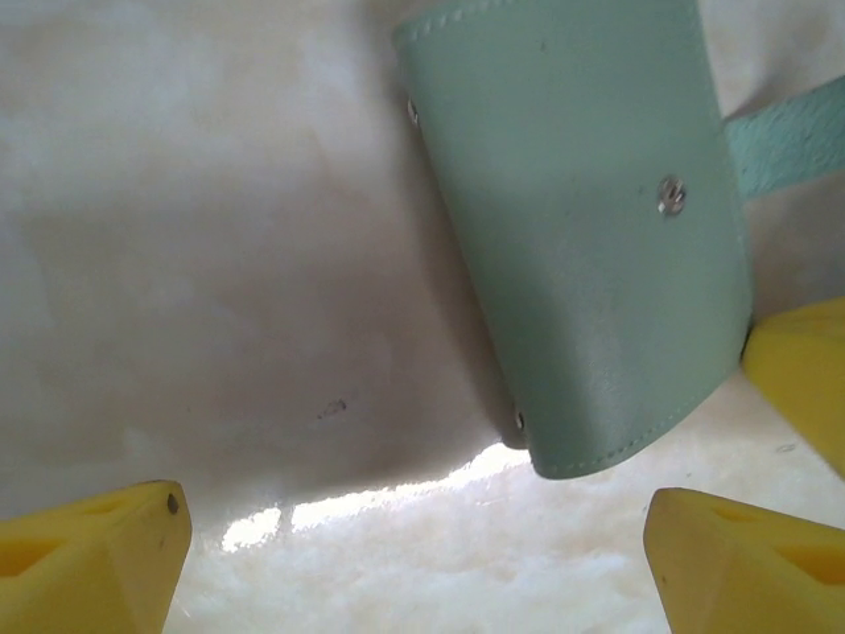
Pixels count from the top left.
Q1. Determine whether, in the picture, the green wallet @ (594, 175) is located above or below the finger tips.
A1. The green wallet @ (594, 175) appears above the finger tips in the picture.

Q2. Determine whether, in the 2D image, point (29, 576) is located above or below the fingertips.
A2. In the 2D image, point (29, 576) is below the fingertips.

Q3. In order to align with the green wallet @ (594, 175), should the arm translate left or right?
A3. right

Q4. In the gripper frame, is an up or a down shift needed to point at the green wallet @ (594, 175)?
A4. The gripper should go up.

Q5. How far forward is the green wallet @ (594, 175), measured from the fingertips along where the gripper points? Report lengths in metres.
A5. About 0.044 m along the axis.

